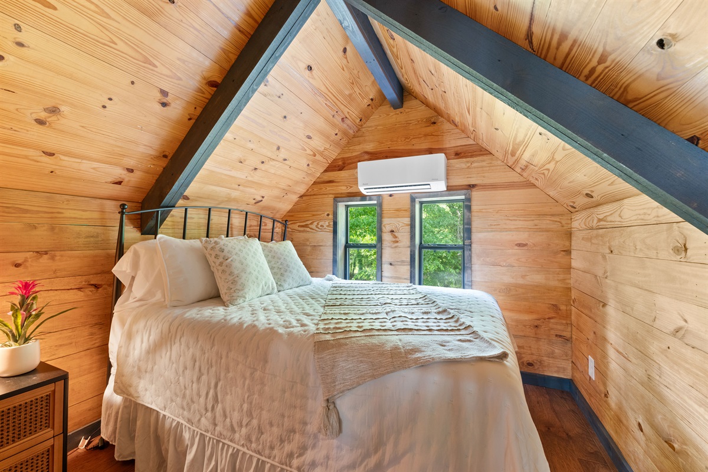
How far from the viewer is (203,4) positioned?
1.49 meters

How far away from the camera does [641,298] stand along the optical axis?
1.48 m

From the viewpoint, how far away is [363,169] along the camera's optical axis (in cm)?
301

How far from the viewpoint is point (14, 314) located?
1.36 m

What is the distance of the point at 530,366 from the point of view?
263 centimetres

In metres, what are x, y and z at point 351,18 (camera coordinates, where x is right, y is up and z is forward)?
(-0.02, 1.33, 1.85)

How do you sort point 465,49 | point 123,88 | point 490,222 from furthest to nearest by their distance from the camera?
point 490,222 → point 123,88 → point 465,49

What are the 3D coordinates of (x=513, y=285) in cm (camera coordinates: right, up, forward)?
(141, -44, 270)

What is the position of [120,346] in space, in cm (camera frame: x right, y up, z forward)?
(-128, -61, 166)

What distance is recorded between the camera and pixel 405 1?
129cm

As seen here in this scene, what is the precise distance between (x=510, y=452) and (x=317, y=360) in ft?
2.19

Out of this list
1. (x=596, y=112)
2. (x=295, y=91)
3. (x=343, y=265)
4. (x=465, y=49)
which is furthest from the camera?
(x=343, y=265)

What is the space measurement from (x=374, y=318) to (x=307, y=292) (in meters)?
0.84

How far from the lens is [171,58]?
5.27 ft

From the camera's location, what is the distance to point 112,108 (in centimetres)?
161

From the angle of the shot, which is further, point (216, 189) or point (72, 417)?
point (216, 189)

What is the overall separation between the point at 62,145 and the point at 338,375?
72.9 inches

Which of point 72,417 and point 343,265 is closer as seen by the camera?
point 72,417

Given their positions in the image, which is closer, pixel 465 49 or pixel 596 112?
pixel 596 112

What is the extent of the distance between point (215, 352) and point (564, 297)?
2.68 meters

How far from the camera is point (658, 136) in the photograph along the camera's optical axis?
0.95 metres

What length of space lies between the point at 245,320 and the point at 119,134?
4.31 ft

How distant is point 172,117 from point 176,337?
1312mm
